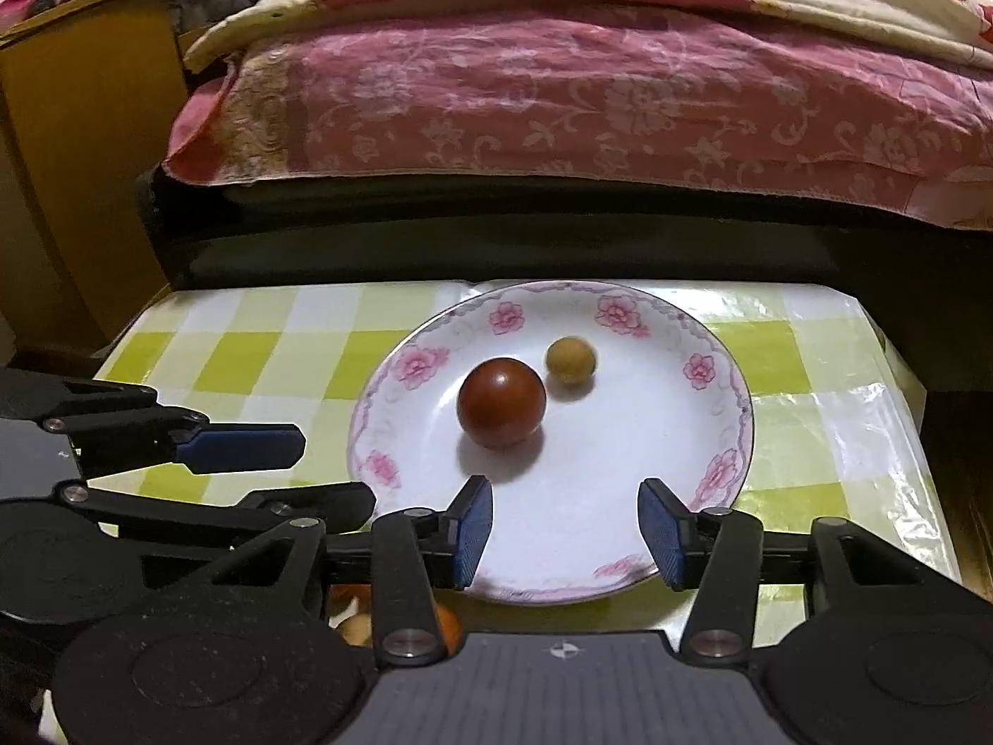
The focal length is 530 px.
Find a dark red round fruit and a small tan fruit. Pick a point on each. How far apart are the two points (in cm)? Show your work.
Dark red round fruit: at (501, 403), depth ~ 22.2 cm
Small tan fruit: at (570, 358), depth ~ 26.1 cm
Gap across the image ~ 3.6 cm
Depth gap = 26.1 - 22.2 = 3.9 cm
Total distance = sqrt(gap across the image**2 + depth gap**2) = sqrt(3.6**2 + 3.9**2) = 5.3 cm
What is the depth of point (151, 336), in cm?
33.4
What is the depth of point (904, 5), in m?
0.256
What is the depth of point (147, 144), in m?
0.581
